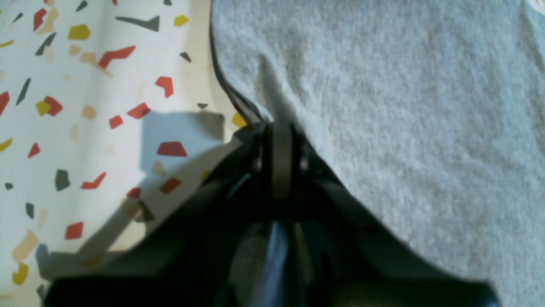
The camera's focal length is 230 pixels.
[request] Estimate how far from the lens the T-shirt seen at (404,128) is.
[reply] ~13 cm
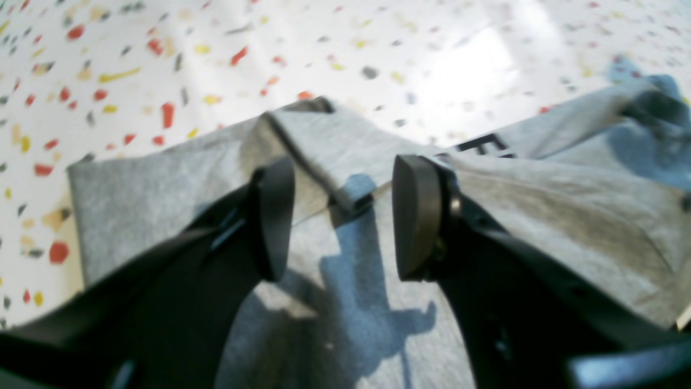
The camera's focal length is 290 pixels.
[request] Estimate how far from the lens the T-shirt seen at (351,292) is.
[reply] ~17 cm
